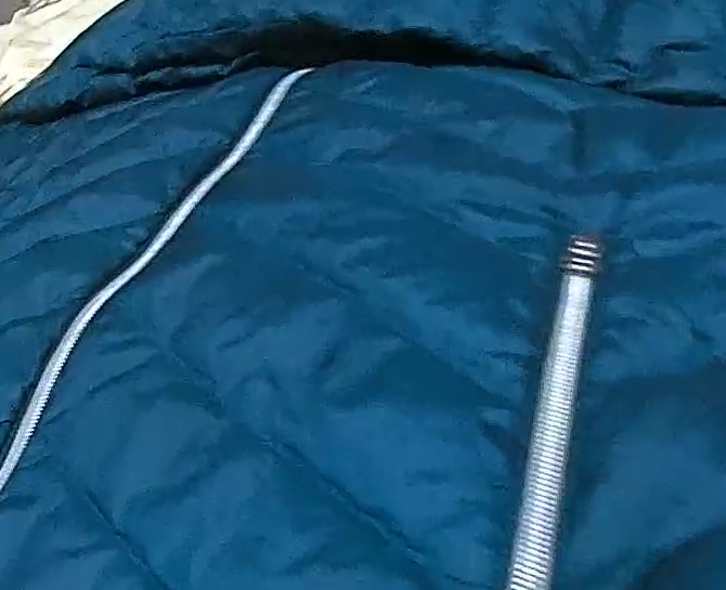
Report the depth value at the spot at (x=103, y=270). A rough figure will do.
It's roughly 0.27 metres from the lens.
Tell me the distance from the viewpoint to the spot at (x=314, y=577). A rough figure will do.
Depth: 0.15 metres.
depth from camera for the spot at (x=74, y=505)
A rough figure will do.
0.18 metres, roughly.
What is the distance between the spot at (x=103, y=270) and the spot at (x=468, y=540), measured point to point? A rough figure will do.
Looks like 0.20 metres.
How far away from the viewer does the spot at (x=468, y=540) sit? A rough figure will do.
Looks like 0.15 metres.
Estimate the real-world distance between the spot at (x=108, y=331) and the spot at (x=314, y=577). A rough figure will do.
It comes to 0.13 metres.
In this photo, does the spot at (x=108, y=331) lie less than 0.1 metres from the point the shot was taken from? Reply YES or NO.
NO
Estimate depth: the spot at (x=93, y=526). A rough figure will do.
Somewhere near 0.17 metres.
